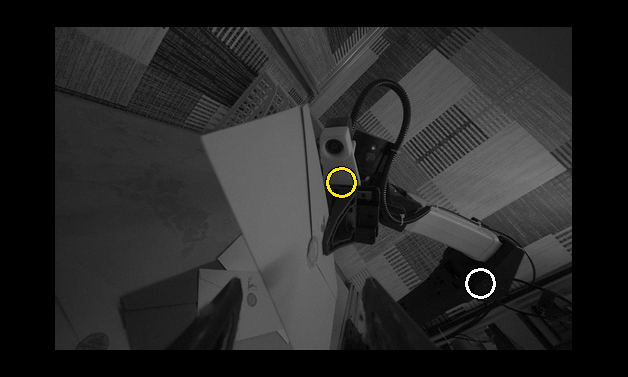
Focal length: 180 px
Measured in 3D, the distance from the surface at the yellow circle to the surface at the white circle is 13.3 inches.
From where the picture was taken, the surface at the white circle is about 13.1 inches away.
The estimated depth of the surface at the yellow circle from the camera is 9.5 inches.
